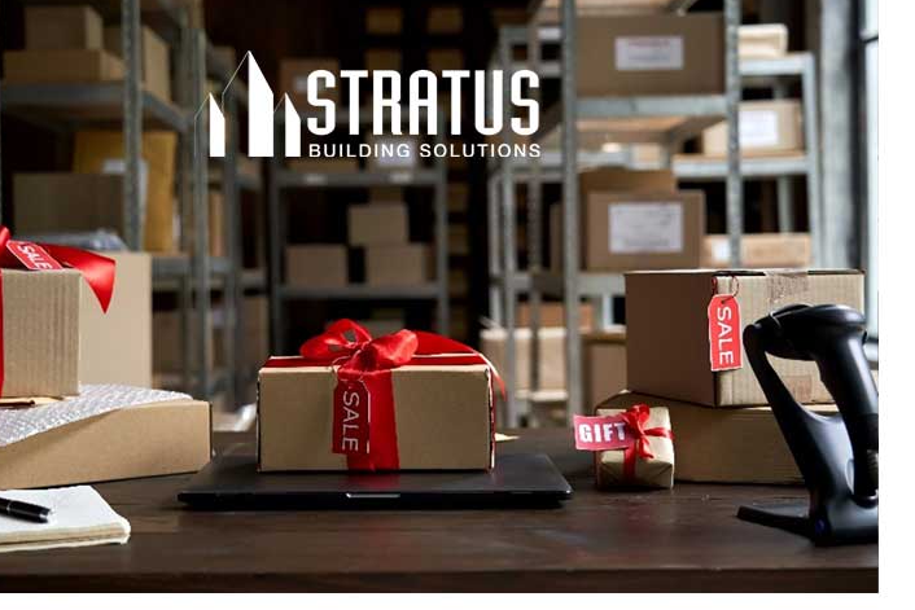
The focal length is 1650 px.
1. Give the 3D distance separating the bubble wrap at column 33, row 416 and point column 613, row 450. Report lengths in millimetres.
Around 513 millimetres.
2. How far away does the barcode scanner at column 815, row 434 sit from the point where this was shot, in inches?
It's about 50.7 inches away.
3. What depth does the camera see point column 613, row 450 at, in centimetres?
I'd say 145.6 centimetres.
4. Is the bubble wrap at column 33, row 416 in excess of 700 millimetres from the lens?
Yes
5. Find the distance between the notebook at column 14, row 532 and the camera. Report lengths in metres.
The camera is 1.268 metres from the notebook at column 14, row 532.
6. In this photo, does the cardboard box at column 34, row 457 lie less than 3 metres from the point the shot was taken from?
Yes
